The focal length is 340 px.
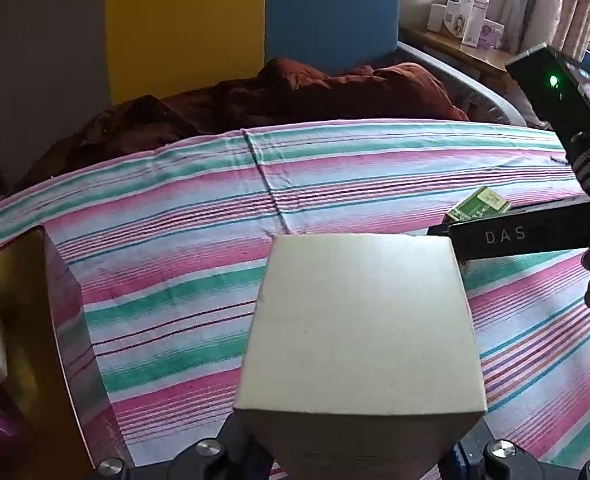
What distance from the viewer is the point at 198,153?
0.322 m

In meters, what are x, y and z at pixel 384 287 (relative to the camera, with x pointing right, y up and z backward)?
(0.021, -0.011, -0.080)

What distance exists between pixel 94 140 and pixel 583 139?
0.593 meters

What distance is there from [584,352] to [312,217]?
22.5 cm

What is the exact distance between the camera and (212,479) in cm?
6.7

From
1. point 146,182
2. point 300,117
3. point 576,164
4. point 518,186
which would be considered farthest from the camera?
point 300,117

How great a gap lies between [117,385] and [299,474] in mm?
112

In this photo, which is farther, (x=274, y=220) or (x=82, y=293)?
(x=274, y=220)

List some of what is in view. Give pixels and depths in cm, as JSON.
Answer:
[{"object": "open storage box", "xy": [62, 325], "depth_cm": 13.0}, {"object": "striped bedsheet", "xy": [177, 348], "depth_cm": 17.2}, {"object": "green essential-oil box", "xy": [480, 204], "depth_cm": 22.4}, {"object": "plain beige carton", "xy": [360, 330], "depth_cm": 7.1}]

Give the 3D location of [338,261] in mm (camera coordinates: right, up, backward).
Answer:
(11, -5, -87)

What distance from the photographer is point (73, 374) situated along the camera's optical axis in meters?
0.114

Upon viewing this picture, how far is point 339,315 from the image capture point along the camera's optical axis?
0.247 feet

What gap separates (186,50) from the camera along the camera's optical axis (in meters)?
0.692

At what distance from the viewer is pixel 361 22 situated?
766 millimetres

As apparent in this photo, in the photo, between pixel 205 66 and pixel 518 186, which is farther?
pixel 205 66

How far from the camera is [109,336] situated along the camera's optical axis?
177 millimetres

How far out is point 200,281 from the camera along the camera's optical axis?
20.7 centimetres
